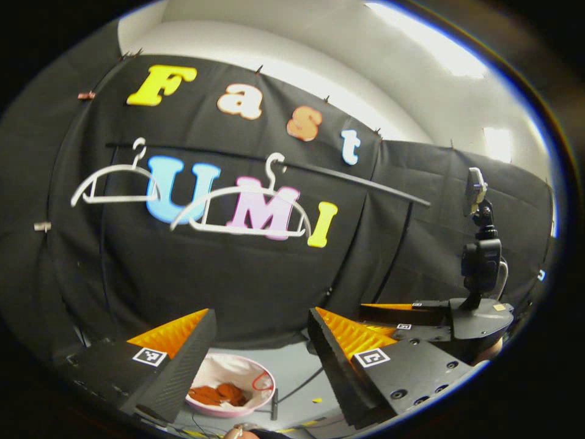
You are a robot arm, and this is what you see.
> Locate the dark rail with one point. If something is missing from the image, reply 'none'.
x=301, y=166
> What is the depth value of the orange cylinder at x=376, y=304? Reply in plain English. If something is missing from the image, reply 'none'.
none
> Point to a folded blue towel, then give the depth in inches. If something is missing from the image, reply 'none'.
none
